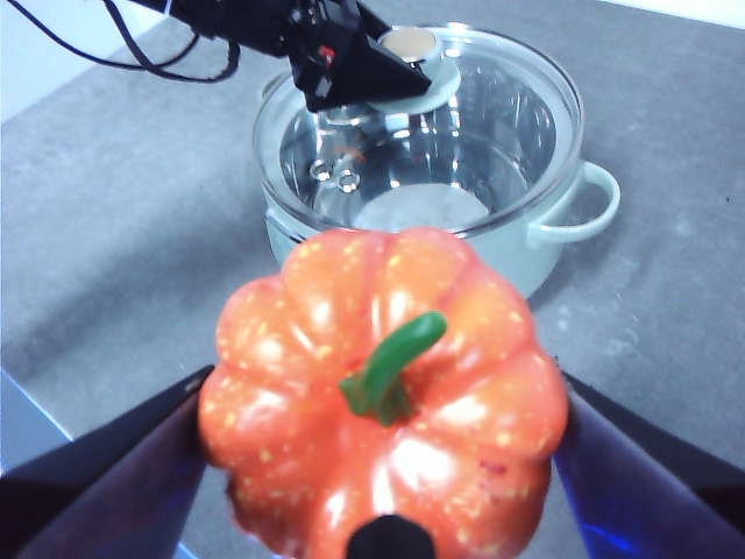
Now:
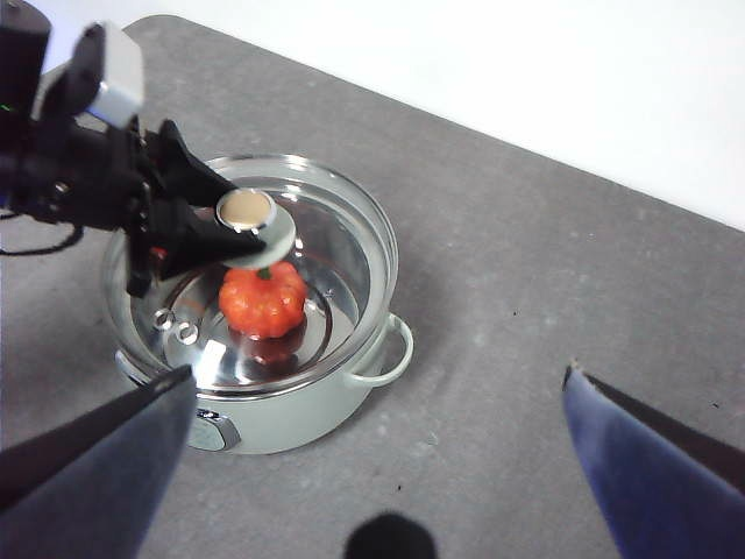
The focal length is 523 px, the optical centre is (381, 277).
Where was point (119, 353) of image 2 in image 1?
[272, 210]
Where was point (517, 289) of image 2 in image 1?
[728, 173]
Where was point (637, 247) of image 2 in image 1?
out of view
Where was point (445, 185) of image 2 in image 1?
[620, 68]
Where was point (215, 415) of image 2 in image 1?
hidden
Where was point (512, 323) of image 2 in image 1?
[726, 210]
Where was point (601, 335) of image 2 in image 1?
out of view
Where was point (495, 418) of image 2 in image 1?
[713, 316]
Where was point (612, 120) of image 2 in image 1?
out of view
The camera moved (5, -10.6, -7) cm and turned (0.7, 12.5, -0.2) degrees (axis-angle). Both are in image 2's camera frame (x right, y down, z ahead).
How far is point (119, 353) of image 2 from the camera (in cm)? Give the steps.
In image 1: (272, 210)
Lens distortion: small
Corrected for the turn = (272, 210) rotated by (-0.7, -12.5, 0.2) degrees = (146, 211)
Parallax in y = 211 - 353 = -142 px
Pixels from centre = 211 - 277 = -66 px
Depth = (focal length * move down - pixels from centre * move ahead) / parallax = (523 * (-10.6) - (-66) * (-7)) / (-142) = (-5543.8 - 462) / (-142) = -6005.8 / (-142) = 42.3 cm
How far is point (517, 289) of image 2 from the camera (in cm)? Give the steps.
In image 1: (728, 173)
Lens distortion: small
Corrected for the turn = (728, 173) rotated by (-0.7, -12.5, 0.2) degrees = (582, 191)
Parallax in y = 191 - 289 = -98 px
Pixels from centre = 191 - 277 = -86 px
Depth = (focal length * move down - pixels from centre * move ahead) / parallax = (523 * (-10.6) - (-86) * (-7)) / (-98) = (-5543.8 - 602) / (-98) = -6145.8 / (-98) = 62.7 cm
